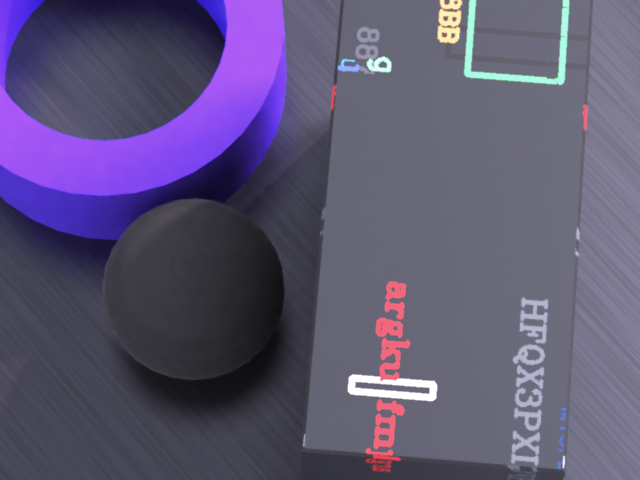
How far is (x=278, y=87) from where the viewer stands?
80.2cm

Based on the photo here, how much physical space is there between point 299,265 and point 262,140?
0.043 metres

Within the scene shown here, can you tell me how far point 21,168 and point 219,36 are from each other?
0.098 metres

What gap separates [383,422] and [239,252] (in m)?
0.176

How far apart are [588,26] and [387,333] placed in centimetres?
9.4

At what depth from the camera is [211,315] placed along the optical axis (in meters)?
0.759

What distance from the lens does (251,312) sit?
765 millimetres

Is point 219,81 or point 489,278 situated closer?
point 489,278

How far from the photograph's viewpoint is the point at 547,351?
1.975 ft

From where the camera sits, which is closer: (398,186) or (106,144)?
(398,186)

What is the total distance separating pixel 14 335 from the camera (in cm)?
81.0

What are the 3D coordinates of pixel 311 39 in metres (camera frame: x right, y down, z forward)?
(-0.003, -0.067, 0.839)

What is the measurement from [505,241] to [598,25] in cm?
24.6

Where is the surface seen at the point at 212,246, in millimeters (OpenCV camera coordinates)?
(-33, 2, 761)

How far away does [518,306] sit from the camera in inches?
23.83

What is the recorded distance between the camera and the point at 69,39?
2.754 feet

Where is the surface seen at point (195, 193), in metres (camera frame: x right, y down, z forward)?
(-0.039, -0.015, 0.796)

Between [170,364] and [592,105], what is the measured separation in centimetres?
17.1

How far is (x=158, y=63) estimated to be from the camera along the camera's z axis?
0.837 m

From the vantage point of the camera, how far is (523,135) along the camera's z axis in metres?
0.618
